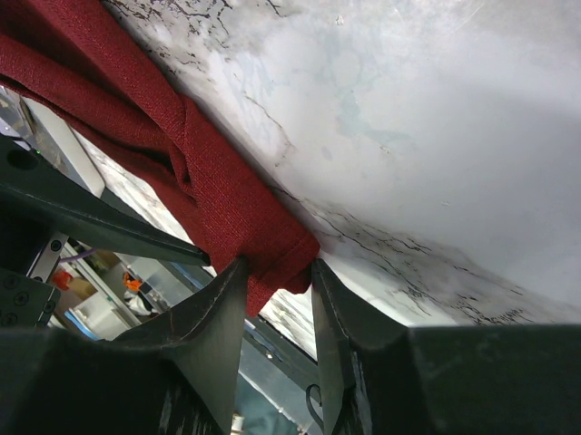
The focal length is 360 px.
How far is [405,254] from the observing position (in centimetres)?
11.9

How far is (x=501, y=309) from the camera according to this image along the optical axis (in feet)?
0.348

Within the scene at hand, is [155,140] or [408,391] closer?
[408,391]

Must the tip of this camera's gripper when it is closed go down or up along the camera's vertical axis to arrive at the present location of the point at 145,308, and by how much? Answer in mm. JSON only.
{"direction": "down", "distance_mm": 540}

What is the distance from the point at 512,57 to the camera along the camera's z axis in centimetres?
6.2

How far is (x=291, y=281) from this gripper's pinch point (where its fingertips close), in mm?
10

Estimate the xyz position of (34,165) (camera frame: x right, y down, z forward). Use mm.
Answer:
(-101, -21, 139)

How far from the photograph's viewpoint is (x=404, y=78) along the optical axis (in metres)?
0.078

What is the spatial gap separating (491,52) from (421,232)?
56mm

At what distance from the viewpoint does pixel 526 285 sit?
9.3 centimetres

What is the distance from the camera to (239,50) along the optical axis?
0.352 ft

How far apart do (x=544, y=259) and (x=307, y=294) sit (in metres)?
0.135

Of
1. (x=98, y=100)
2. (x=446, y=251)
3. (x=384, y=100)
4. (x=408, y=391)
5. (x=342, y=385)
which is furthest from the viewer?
(x=98, y=100)

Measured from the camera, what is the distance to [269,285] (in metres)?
0.152

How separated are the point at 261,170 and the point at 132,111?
0.062 meters

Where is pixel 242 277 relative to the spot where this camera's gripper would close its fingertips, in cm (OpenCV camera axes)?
(-1.3, 0.2, -1.6)

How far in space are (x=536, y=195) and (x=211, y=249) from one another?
0.374 feet

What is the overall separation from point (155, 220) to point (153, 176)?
0.664 ft

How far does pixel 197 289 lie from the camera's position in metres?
0.437

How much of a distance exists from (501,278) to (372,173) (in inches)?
1.81

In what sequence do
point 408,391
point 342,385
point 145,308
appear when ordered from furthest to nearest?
1. point 145,308
2. point 342,385
3. point 408,391

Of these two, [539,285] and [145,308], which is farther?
[145,308]

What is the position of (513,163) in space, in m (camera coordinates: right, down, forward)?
(0.046, -0.012, 0.074)

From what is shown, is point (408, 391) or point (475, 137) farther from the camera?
point (475, 137)

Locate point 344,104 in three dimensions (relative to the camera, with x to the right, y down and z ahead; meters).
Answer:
(0.014, -0.030, 0.094)

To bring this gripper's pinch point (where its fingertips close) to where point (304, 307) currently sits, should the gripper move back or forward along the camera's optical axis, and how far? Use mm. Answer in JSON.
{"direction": "forward", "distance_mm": 77}

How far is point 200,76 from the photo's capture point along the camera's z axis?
13.1 centimetres
